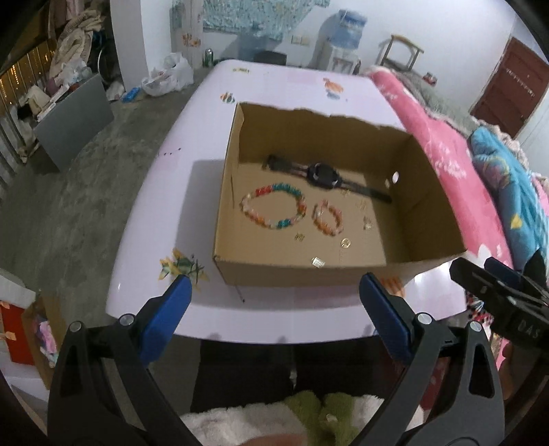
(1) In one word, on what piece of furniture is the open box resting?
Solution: Table
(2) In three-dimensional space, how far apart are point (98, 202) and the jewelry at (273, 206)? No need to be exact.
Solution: Somewhere around 0.97 m.
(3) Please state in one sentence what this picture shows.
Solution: The picture shows an open cardboard box holding a dark wristwatch, beaded bracelets and a few small items, with black and blue gripper arms in the foreground.
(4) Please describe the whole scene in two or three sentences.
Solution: An open cardboard box containing a dark wristwatch, beaded bracelets and several small items rests on a white surface with floral decorations. Colourful bedding lies to the right, while assorted household belongings and a grey floor are visible to the left. Black and blue gripper arms extend into the foreground.
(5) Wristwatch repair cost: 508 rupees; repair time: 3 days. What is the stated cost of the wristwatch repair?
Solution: 508 rupees
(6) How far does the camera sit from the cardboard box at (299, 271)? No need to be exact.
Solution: Maybe 0.18 m.
